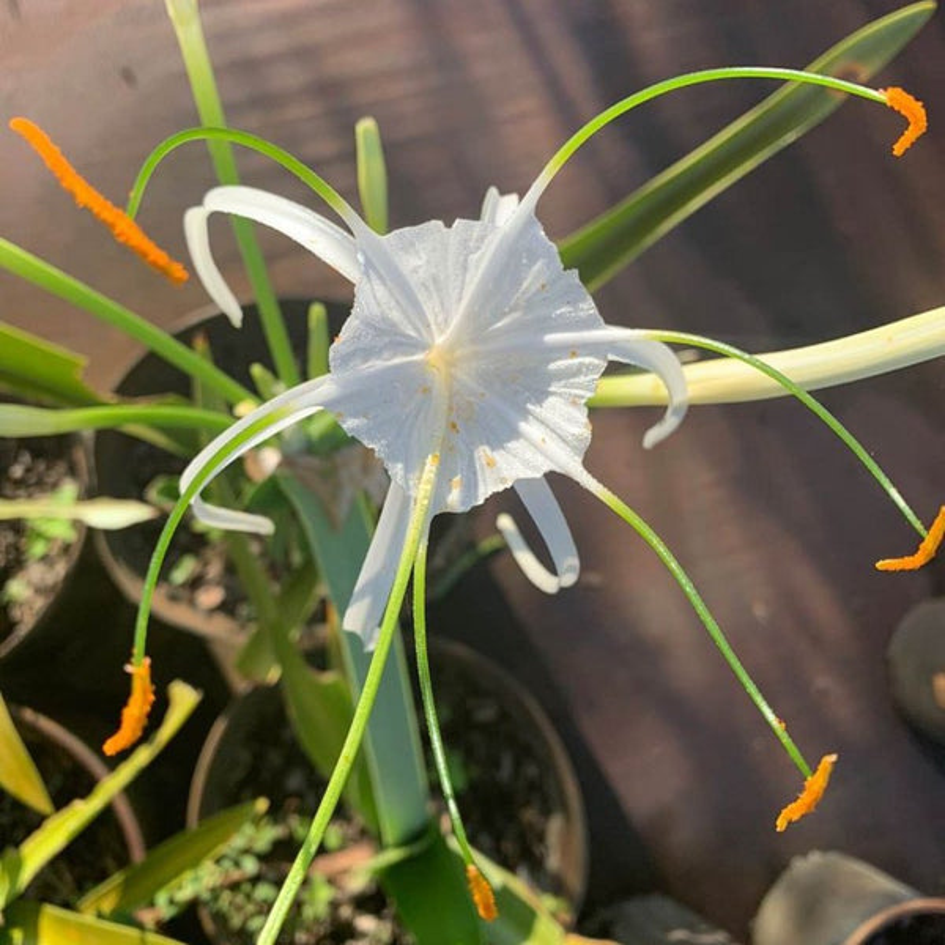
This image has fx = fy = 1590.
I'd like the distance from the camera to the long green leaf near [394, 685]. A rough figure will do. Close to 49 cm.
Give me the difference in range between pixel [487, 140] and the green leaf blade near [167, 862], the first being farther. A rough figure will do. Pixel [487, 140] is 18 cm farther back.
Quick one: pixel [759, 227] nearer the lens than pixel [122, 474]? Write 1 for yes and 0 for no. 0
